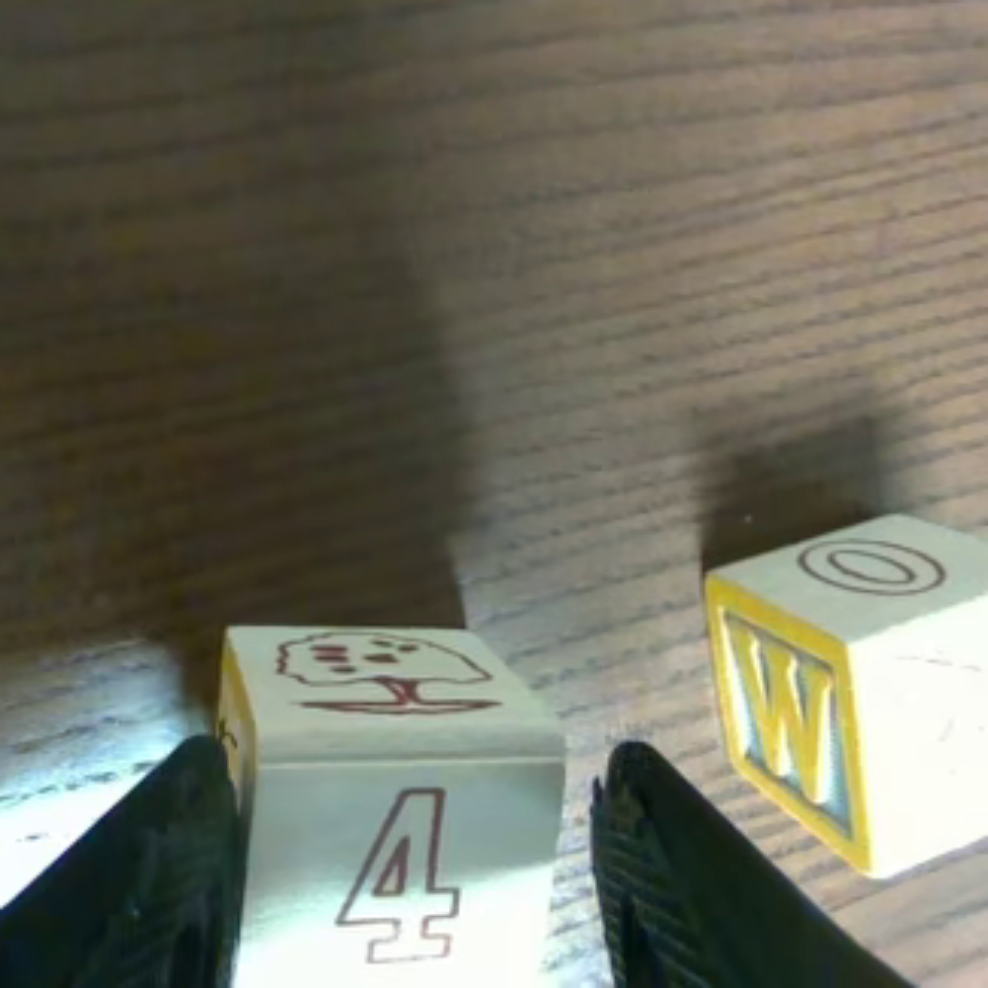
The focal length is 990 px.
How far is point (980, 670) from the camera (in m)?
0.11
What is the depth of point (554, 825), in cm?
9.1
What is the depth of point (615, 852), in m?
0.09
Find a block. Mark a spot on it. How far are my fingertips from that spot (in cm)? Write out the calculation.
Where the fingertips would meet: at (408, 791), depth ~ 9.5 cm
Block: at (892, 627), depth ~ 10.5 cm
Ahead = object depth - fingertip depth = 10.5 - 9.5 = 1.0 cm
Right of the fingertips ~ 5.2 cm
Down from the fingertips ~ -1.4 cm
Distance = sqrt(ahead**2 + right**2 + down**2) = sqrt(1.0**2 + 5.2**2 + (-1.4)**2) = 5.5 cm
